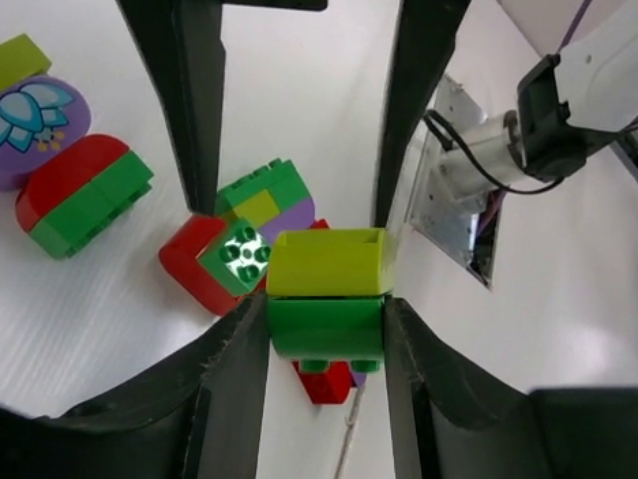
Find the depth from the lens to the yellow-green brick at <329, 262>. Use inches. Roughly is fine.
About 6 inches from the camera.
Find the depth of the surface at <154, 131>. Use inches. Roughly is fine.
About 14 inches from the camera.
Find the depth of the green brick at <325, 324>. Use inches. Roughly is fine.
About 6 inches from the camera.
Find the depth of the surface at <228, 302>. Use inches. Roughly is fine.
About 13 inches from the camera.
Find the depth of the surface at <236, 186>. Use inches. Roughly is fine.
About 14 inches from the camera.
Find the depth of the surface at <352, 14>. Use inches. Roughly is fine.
About 20 inches from the camera.
